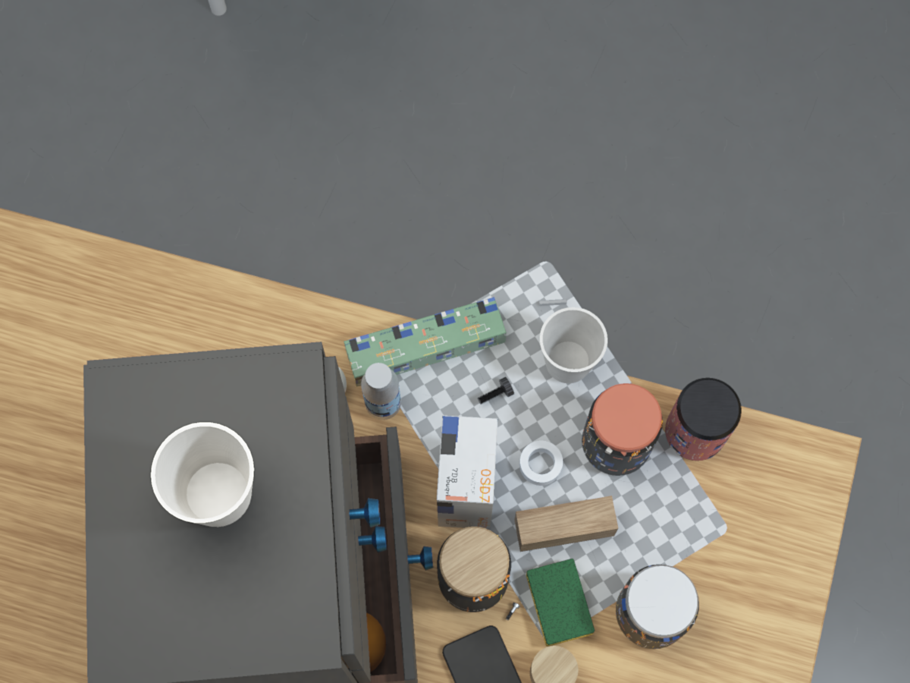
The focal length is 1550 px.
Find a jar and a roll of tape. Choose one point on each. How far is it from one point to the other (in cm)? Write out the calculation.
Jar: at (473, 569), depth: about 169.9 cm
Roll of tape: at (543, 448), depth: about 184.4 cm
Difference across the image: about 14.8 cm
Depth difference = 184.4 - 169.9 = 14.5 cm
Total distance = sqrt(difference across the image^2 + depth difference^2) = sqrt(14.8^2 + 14.5^2) = 20.7 cm
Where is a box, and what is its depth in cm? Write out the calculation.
Position in the image: (428, 339)
Edge pixels: (349, 364), (501, 319)
Size in the image = sqrt((501 - 349)^2 + (364 - 319)^2) = 159 px
True size: about 19.0 cm
Distance = focal length * true size / size in the image = 1550 * 19.0 / 159 = 185.2 cm
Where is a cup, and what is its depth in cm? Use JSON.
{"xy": [204, 474], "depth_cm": 140.7}
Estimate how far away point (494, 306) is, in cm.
187.1
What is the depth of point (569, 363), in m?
1.888
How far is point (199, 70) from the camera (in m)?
2.798
